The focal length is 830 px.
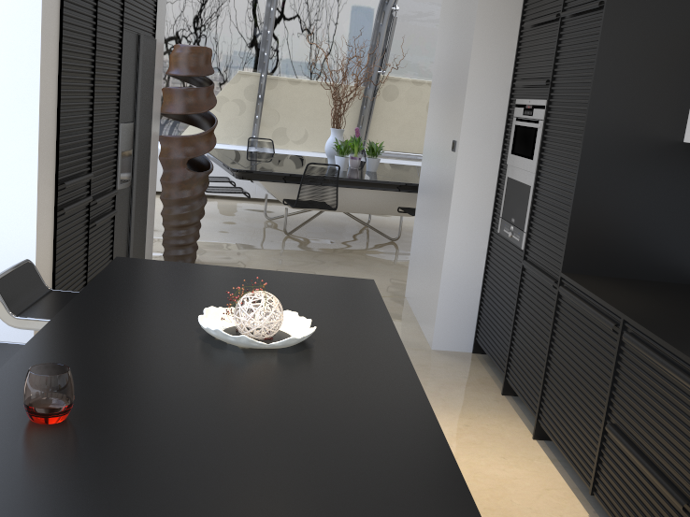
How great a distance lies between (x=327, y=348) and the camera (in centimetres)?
234

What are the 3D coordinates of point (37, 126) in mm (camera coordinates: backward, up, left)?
(-3556, 556, 1299)

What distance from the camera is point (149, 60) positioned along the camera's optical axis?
18.7 feet

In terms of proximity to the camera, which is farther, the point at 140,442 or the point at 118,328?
the point at 118,328

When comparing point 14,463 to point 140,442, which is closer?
point 14,463

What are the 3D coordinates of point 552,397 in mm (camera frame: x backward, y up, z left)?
(-3902, -662, -984)

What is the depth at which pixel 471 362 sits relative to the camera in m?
5.25

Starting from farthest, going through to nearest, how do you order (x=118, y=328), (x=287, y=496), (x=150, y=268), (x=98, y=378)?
(x=150, y=268), (x=118, y=328), (x=98, y=378), (x=287, y=496)

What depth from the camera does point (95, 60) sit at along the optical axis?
435 cm

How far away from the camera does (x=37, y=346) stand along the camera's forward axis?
6.88 feet

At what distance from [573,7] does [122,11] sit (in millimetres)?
2532

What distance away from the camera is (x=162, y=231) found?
340 inches

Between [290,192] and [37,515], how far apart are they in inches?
295

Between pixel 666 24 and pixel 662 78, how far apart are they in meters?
0.23

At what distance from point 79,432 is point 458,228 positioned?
3.91 meters

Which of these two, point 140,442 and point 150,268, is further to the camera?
point 150,268

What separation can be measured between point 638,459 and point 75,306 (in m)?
1.98

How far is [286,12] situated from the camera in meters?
11.3

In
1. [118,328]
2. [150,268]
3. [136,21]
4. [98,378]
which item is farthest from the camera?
[136,21]

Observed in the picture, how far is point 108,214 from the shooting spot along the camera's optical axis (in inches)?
191

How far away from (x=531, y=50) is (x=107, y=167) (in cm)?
253

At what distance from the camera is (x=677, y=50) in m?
3.75

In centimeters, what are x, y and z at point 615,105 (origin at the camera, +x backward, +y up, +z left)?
(-378, 70, -123)
